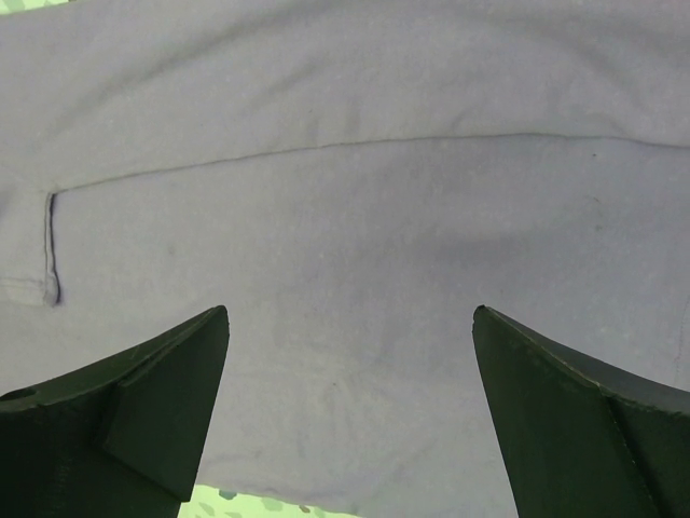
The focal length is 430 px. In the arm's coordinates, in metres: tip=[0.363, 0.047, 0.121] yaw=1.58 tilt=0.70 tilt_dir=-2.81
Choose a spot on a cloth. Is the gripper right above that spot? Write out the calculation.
Cloth: at (325, 204)
Where the gripper would land: (398, 257)
Gap right in the picture ~ -0.045 m
Gap up in the picture ~ 0.030 m
Picture right, in the arm's axes = (cos(yaw), sin(yaw)) = (cos(1.58), sin(1.58)) = (-0.009, 1.000)
Picture up, in the arm's axes = (-sin(yaw), cos(yaw)) = (-1.000, -0.009)
Move = gap right * picture right + gap up * picture up = -0.045 * (-0.009, 1.000) + 0.030 * (-1.000, -0.009) = (-0.030, -0.045) m
Target = tip + move = (0.363, 0.047) + (-0.030, -0.045) = (0.333, 0.002) m
Length of the move = sqrt((-0.030)**2 + (-0.045)**2) = 0.054 m
Lined up (within 0.02 m)? 0.054 >= 0.02, so no
